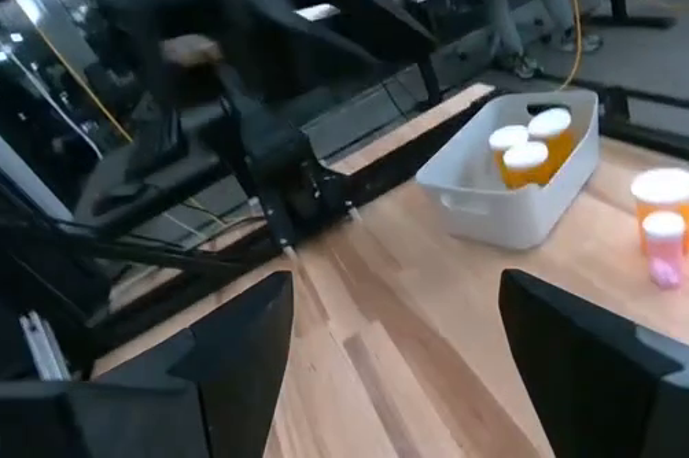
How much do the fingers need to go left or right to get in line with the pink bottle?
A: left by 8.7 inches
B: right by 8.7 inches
B

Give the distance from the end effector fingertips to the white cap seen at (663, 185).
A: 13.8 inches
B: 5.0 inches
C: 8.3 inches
A

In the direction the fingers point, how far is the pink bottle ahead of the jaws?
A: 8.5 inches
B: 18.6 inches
A

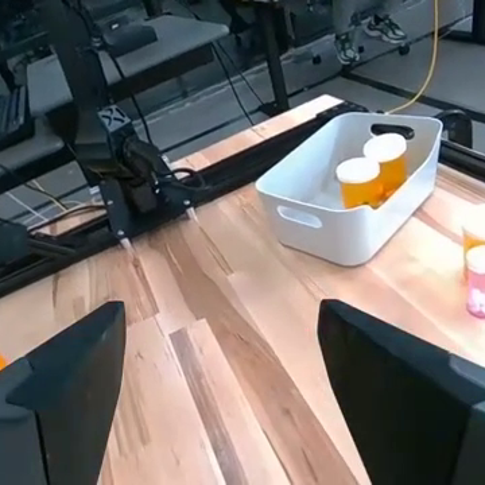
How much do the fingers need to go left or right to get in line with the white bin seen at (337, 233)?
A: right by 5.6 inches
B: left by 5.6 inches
A

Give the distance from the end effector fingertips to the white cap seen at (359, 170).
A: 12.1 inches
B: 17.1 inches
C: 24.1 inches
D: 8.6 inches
B

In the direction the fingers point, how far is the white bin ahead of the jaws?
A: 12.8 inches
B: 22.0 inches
A

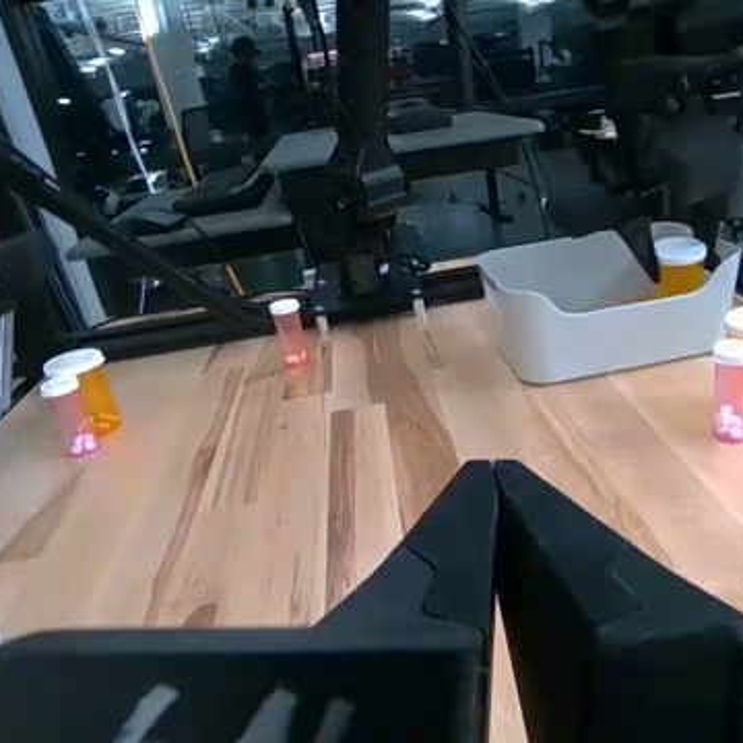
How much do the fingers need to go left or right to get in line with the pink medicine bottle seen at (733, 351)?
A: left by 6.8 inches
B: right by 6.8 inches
B

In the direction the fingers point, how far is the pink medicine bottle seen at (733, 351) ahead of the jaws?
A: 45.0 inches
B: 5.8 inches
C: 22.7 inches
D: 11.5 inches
D

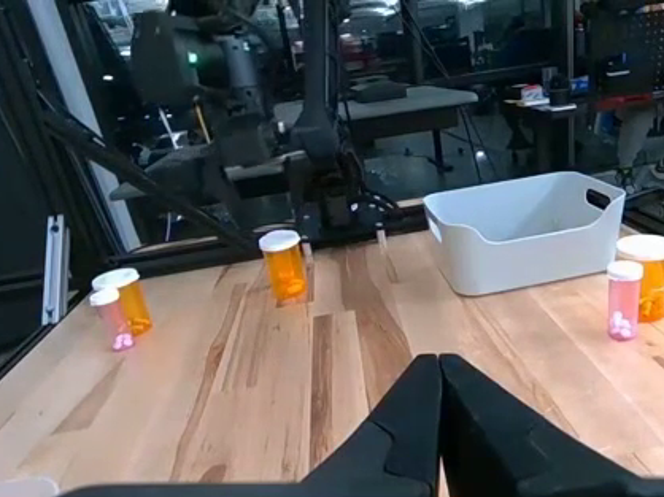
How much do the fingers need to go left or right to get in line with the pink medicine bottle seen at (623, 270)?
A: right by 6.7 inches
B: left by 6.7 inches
A

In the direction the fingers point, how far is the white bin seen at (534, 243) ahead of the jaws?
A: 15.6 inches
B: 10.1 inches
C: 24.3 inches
A

